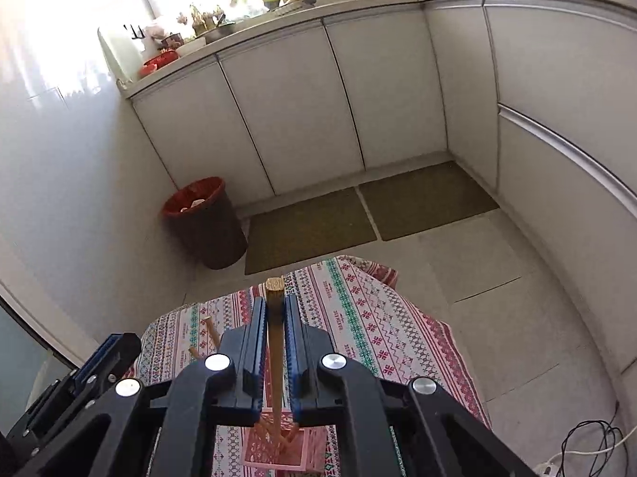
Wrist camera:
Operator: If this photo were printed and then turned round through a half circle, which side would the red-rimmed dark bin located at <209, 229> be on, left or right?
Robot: right
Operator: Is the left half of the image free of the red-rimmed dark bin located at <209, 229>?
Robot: no
